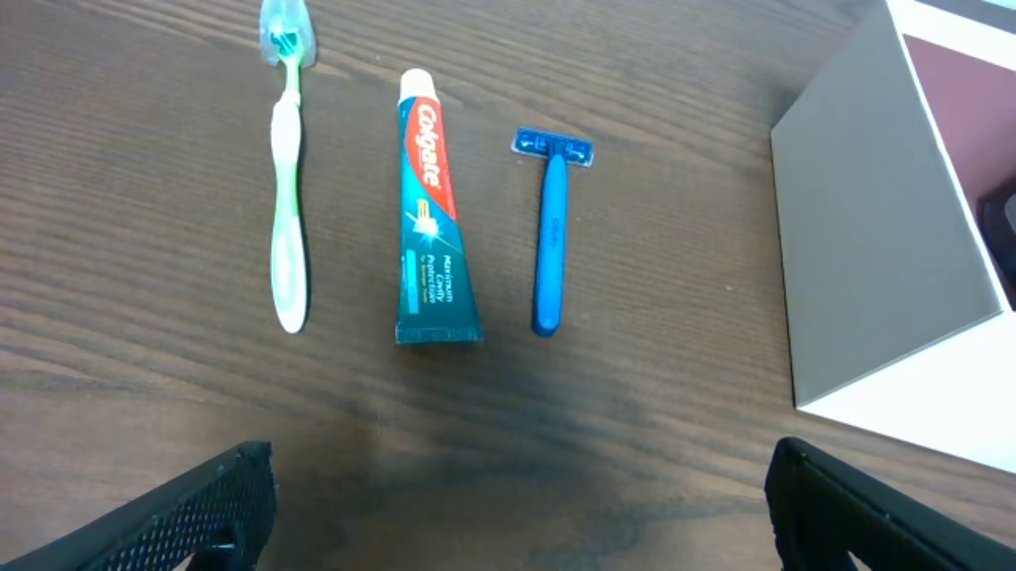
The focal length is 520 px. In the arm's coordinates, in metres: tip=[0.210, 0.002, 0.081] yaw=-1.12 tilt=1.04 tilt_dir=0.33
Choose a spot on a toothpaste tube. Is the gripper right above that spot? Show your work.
Toothpaste tube: at (438, 318)
Where the gripper would land: (448, 533)
Offset right in the image ≈ -0.011 m
Offset up in the image ≈ 0.076 m
Image right, in the arm's axes = (cos(yaw), sin(yaw)) = (cos(-1.12), sin(-1.12)) = (0.436, -0.900)
Image up, in the arm's axes = (-sin(yaw), cos(yaw)) = (0.900, 0.436)
Move = offset right × image right + offset up × image up = -0.011 × (0.436, -0.900) + 0.076 × (0.900, 0.436) = (0.064, 0.043) m
New position = tip + move = (0.210, 0.002) + (0.064, 0.043) = (0.274, 0.045) m
Length of the move = √(0.064² + 0.043²) = 0.077 m
Lined up (within 0.02 m)? 0.077 ≥ 0.02, so no
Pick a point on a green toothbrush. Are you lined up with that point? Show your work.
Green toothbrush: at (288, 32)
Where the gripper would land: (448, 533)
Offset right in the image ≈ -0.100 m
Offset up in the image ≈ 0.224 m
Image right, in the arm's axes = (cos(yaw), sin(yaw)) = (cos(-1.12), sin(-1.12)) = (0.436, -0.900)
Image up, in the arm's axes = (-sin(yaw), cos(yaw)) = (0.900, 0.436)
Move = offset right × image right + offset up × image up = -0.100 × (0.436, -0.900) + 0.224 × (0.900, 0.436) = (0.158, 0.188) m
New position = tip + move = (0.210, 0.002) + (0.158, 0.188) = (0.368, 0.190) m
Length of the move = √(0.158² + 0.188²) = 0.246 m
Lined up (within 0.02 m)? 0.246 ≥ 0.02, so no
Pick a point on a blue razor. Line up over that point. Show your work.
Blue razor: at (562, 149)
Where the gripper would land: (448, 533)
Offset right in the image ≈ 0.045 m
Offset up in the image ≈ 0.182 m
Image right, in the arm's axes = (cos(yaw), sin(yaw)) = (cos(-1.12), sin(-1.12)) = (0.436, -0.900)
Image up, in the arm's axes = (-sin(yaw), cos(yaw)) = (0.900, 0.436)
Move = offset right × image right + offset up × image up = 0.045 × (0.436, -0.900) + 0.182 × (0.900, 0.436) = (0.183, 0.039) m
New position = tip + move = (0.210, 0.002) + (0.183, 0.039) = (0.393, 0.041) m
Length of the move = √(0.183² + 0.039²) = 0.187 m
Lined up already (within 0.02 m)? 0.187 ≥ 0.02, so no
